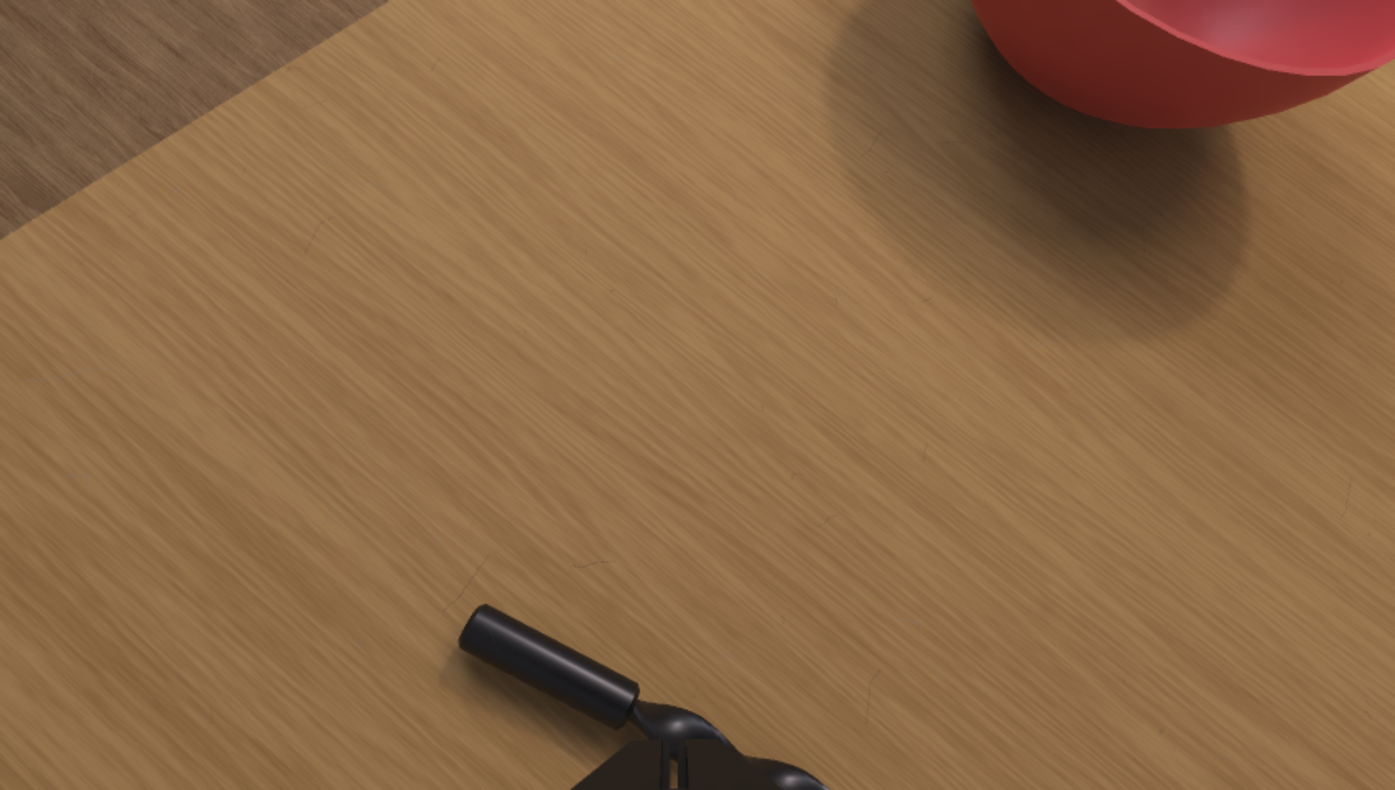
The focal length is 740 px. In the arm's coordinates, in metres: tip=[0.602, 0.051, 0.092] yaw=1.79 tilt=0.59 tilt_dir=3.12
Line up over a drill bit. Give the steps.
Drill bit: pixel (599, 688)
Spot straight below the gripper: (613, 733)
Gap right in the image: about -0.005 m
Gap up in the image: about 0.011 m
Image right, in the arm's axes = (cos(yaw), sin(yaw)) = (cos(1.79), sin(1.79)) = (-0.217, 0.976)
Image up, in the arm's axes = (-sin(yaw), cos(yaw)) = (-0.976, -0.217)
Move = gap right * image right + gap up * image up = -0.005 * (-0.217, 0.976) + 0.011 * (-0.976, -0.217) = (-0.010, -0.007) m
Goal = tip + move = (0.602, 0.051) + (-0.010, -0.007) = (0.592, 0.044) m
Length of the move = sqrt((-0.010)^2 + (-0.007)^2) = 0.012 m
Lined up before the move (within 0.02 m)? 0.012 < 0.02, so yes
